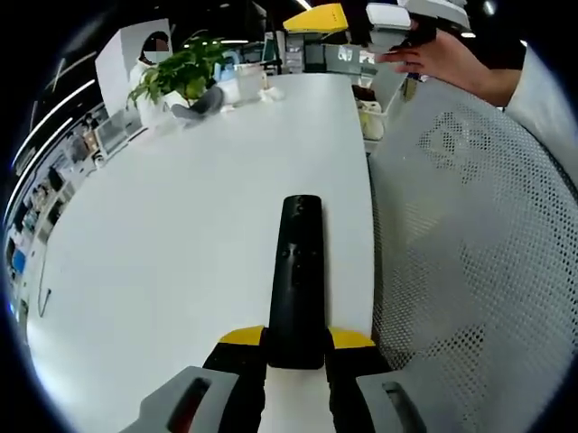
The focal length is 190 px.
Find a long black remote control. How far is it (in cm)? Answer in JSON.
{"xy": [295, 333], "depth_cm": 10.0}
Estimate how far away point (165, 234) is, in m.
0.18
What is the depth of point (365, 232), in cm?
17.1
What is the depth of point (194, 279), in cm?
14.9
